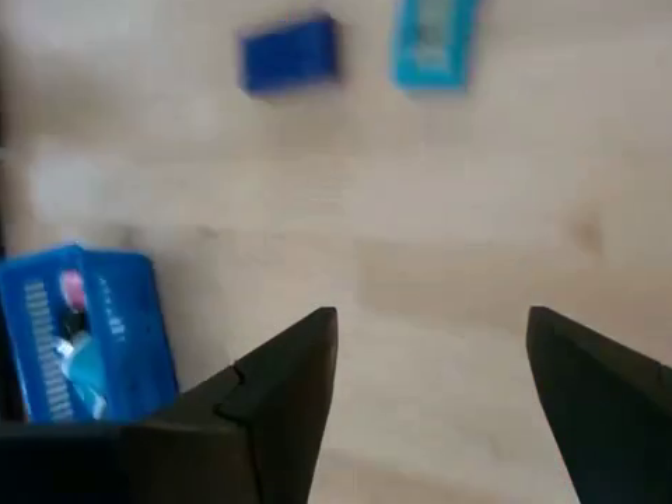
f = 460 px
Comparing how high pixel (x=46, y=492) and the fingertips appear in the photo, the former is lower.
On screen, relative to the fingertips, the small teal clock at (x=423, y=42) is higher.
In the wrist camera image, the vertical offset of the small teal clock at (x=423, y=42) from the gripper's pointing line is 7.2 cm up.
